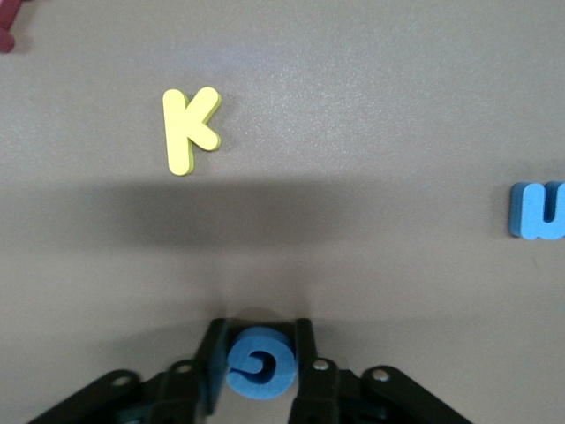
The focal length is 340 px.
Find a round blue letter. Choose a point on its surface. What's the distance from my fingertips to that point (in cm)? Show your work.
Where the fingertips would meet: at (261, 337), depth ≈ 16.4 cm
Round blue letter: at (259, 360), depth ≈ 15.0 cm
Forward = object depth − fingertip depth = 15.0 − 16.4 = -1.4 cm
Right of the fingertips ≈ 0.0 cm
Down from the fingertips ≈ 0.5 cm
Total distance = √(forward² + right² + down²) = √((-1.4)² + 0.0² + 0.5²) = 1.5 cm
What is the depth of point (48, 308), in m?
0.15
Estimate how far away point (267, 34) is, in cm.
13.4
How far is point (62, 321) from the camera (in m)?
0.15
